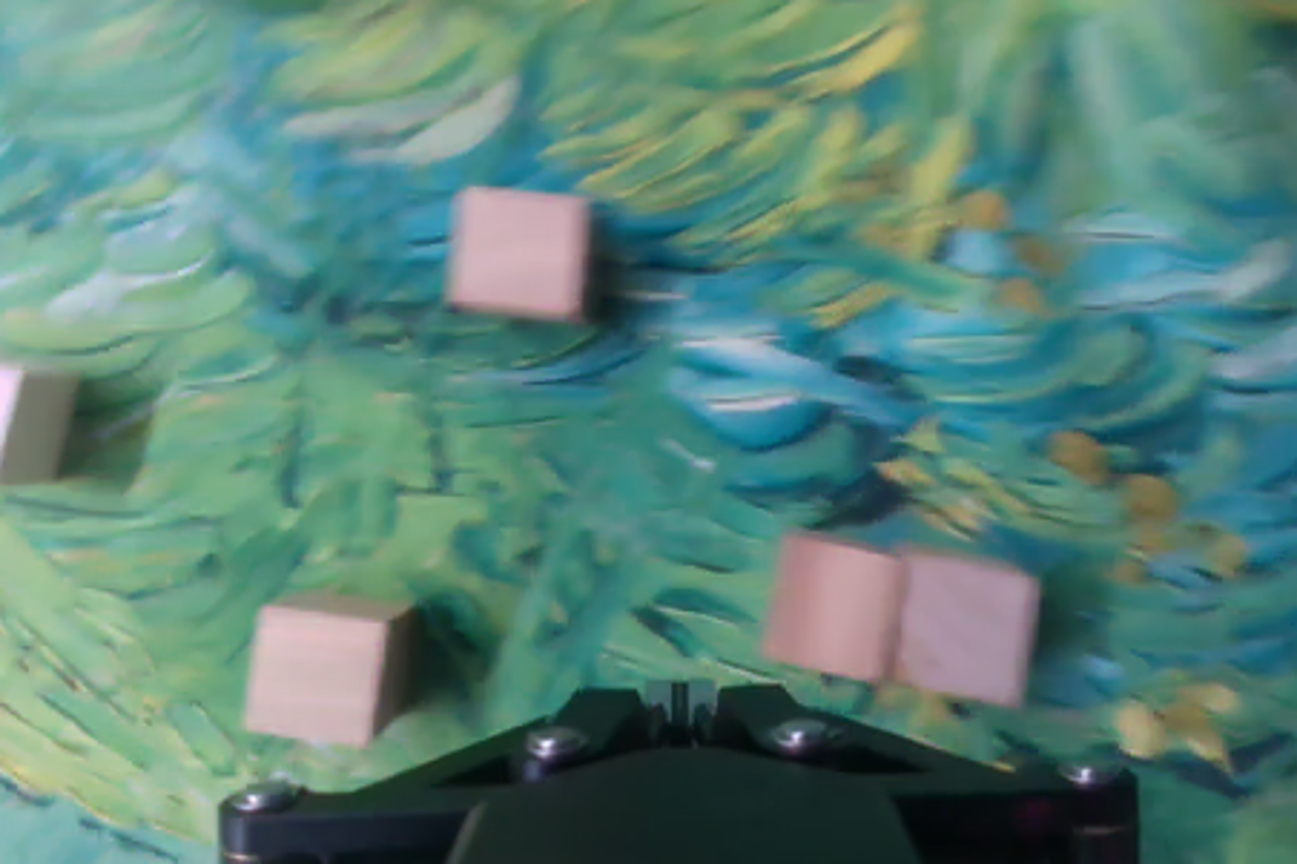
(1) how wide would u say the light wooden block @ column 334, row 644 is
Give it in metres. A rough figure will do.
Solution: The width across the light wooden block @ column 334, row 644 works out to 0.04 metres.
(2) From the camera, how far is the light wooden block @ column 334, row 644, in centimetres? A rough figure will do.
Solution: The distance from the camera to the light wooden block @ column 334, row 644 is 31 centimetres.
